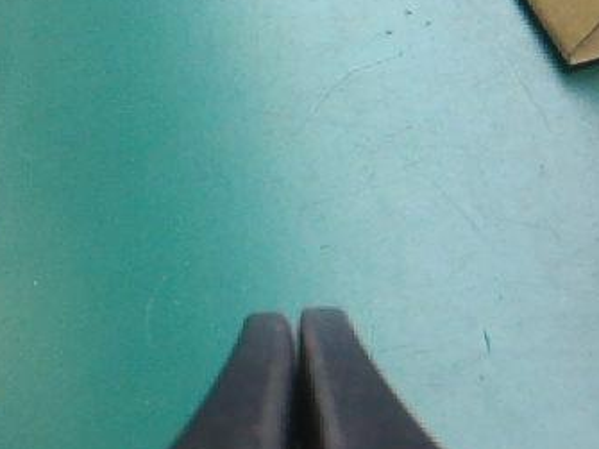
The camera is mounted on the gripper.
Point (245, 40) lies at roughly thirty-eight centimetres from the camera.
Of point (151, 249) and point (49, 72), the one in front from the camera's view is point (151, 249).
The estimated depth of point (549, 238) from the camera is thirty-one centimetres.
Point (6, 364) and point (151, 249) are six centimetres apart.
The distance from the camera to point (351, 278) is thirty-one centimetres.
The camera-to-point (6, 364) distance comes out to thirty-one centimetres.
